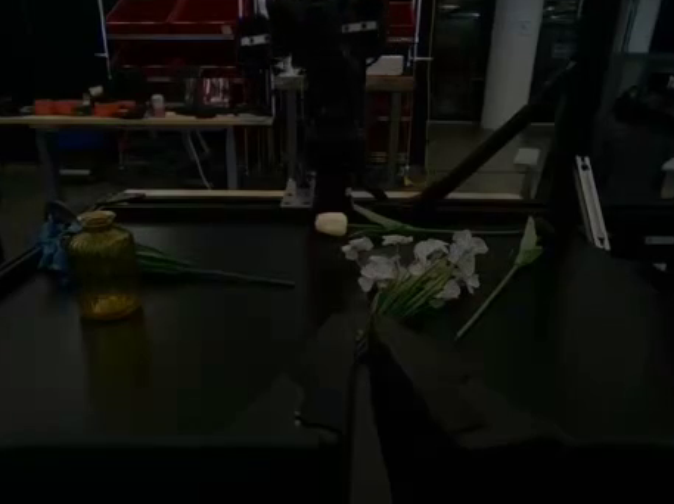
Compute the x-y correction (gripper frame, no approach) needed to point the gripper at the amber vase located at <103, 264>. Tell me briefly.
You'd move 21.4 cm to the left and 10.3 cm down.

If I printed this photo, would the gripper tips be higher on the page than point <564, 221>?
No.

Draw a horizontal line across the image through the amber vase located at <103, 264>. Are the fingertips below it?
Yes.

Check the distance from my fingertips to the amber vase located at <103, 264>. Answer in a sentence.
The fingertips are 39.5 cm from the amber vase located at <103, 264>.

